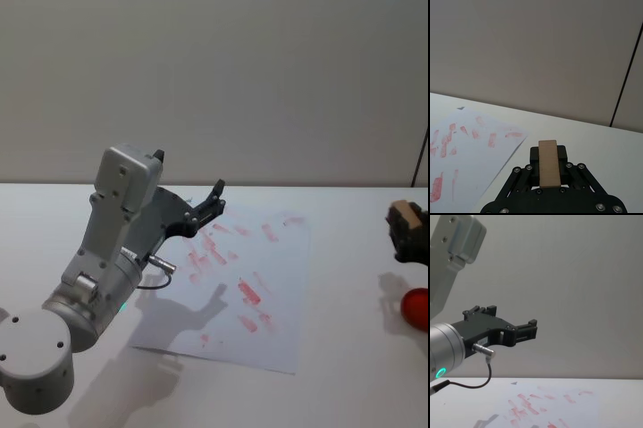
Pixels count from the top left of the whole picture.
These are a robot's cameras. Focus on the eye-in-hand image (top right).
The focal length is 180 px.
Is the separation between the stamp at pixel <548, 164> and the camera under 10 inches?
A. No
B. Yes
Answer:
B
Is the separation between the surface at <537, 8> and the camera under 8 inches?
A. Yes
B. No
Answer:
B
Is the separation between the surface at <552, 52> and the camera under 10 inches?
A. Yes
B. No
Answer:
B
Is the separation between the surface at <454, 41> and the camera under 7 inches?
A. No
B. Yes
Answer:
A
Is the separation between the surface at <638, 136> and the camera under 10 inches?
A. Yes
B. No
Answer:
B
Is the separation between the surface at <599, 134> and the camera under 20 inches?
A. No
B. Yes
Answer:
B
